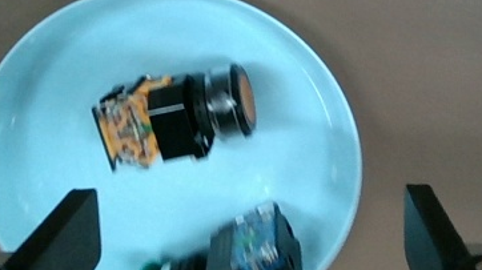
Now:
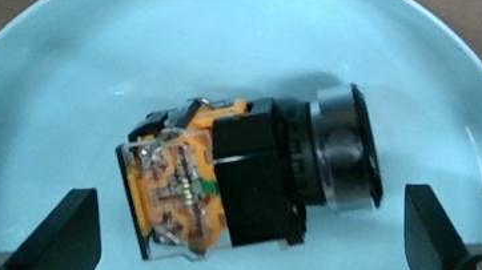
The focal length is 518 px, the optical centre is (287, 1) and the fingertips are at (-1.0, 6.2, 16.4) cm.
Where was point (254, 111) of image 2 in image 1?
[174, 83]
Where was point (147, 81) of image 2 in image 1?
[113, 63]
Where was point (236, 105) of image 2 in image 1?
[163, 79]
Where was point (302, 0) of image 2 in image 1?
[206, 11]
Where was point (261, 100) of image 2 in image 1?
[180, 75]
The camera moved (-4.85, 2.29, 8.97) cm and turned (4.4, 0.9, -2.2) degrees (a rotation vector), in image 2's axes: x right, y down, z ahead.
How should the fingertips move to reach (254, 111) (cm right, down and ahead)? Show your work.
Same point in image 1: (174, 83)
Lens distortion: small
Without the rotation = (174, 83) rotated by (-4.4, -0.9, 2.2) degrees = (160, 120)
Parallax in x = 160 - 254 = -94 px
Pixels from centre = 160 - 287 = -127 px
Depth = (focal length × move right - pixels from centre × move ahead) / parallax = (518 × (-4.85) - (-127) × 8.97) / (-94) = (-2512.3 - (-1139.19)) / (-94) = -1373.11 / (-94) = 14.6 cm
Right of the camera = (x - centre x) × depth / focal length = (254 - 287) × 14.6 / 518 = -0.9 cm
Down from the camera = (y - centre y) × depth / focal length = (111 - 1) × 14.6 / 518 = 3.1 cm
Offset = (right, down, depth) - fingertips = (-0.9, 3.1, 14.6) - (-1.0, 6.2, 16.4) = (0.1, -3.1, -1.8) cm
Between the fingers? no
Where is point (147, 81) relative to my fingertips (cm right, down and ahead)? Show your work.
Same point in image 1: (113, 63)
Lens distortion: small
Without the rotation = (113, 63) rotated by (-4.4, -0.9, 2.2) degrees = (99, 97)
Parallax in x = 99 - 147 = -48 px
Pixels from centre = 99 - 287 = -188 px
Depth = (focal length × move right - pixels from centre × move ahead) / parallax = (518 × (-4.85) - (-188) × 8.97) / (-48) = (-2512.3 - (-1686.36)) / (-48) = -825.94 / (-48) = 17.2 cm
Right of the camera = (x - centre x) × depth / focal length = (147 - 287) × 17.2 / 518 = -4.6 cm
Down from the camera = (y - centre y) × depth / focal length = (81 - 1) × 17.2 / 518 = 2.7 cm
Offset = (right, down, depth) - fingertips = (-4.6, 2.7, 17.2) - (-1.0, 6.2, 16.4) = (-3.6, -3.5, 0.8) cm
Between the fingers? no
